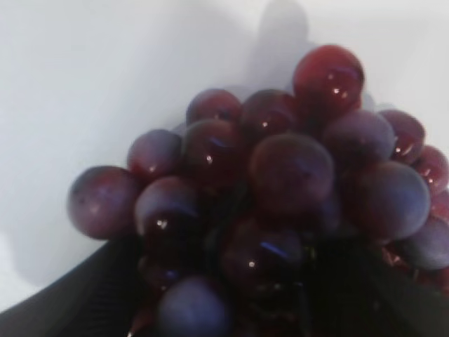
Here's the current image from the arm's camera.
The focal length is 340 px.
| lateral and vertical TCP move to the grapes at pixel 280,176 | right by 0.9 centimetres, up by 4.5 centimetres |
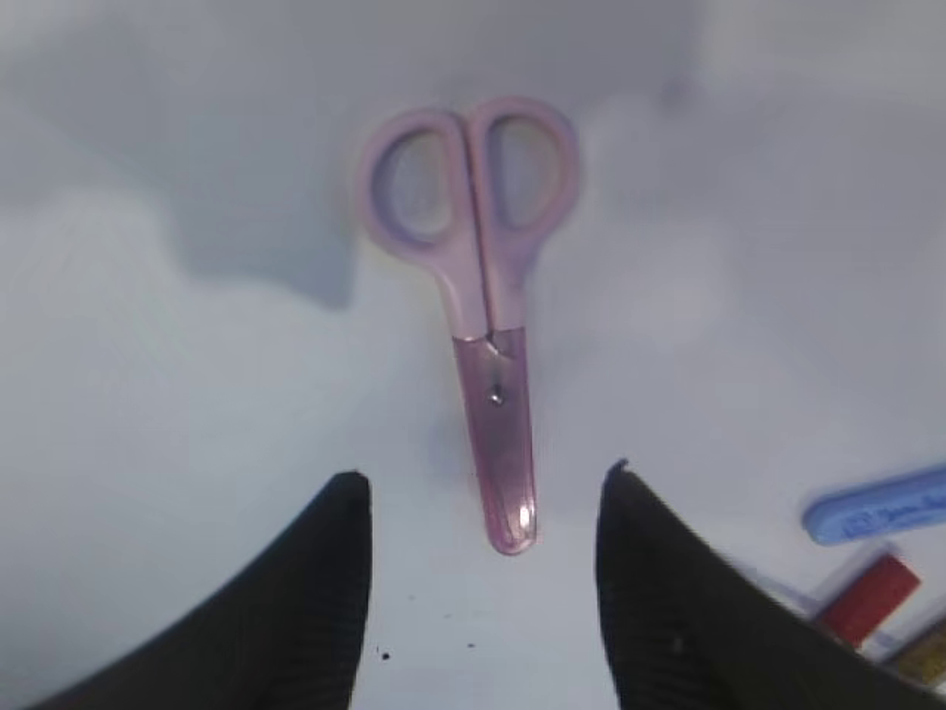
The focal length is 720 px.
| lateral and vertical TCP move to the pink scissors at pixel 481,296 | left by 0.1 centimetres, up by 1.7 centimetres |
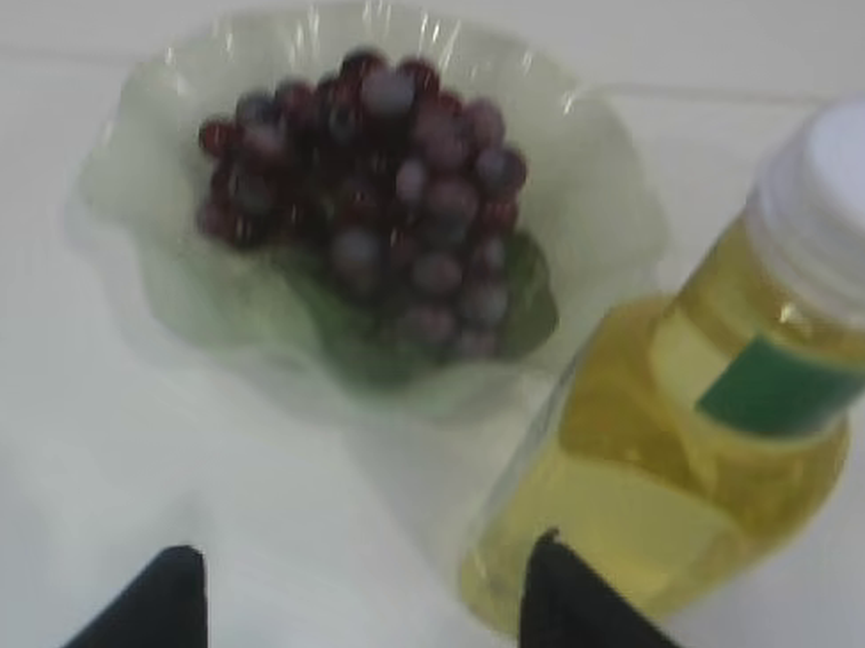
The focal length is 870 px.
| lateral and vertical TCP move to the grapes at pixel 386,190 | right by 1.0 centimetres, up by 2.1 centimetres |
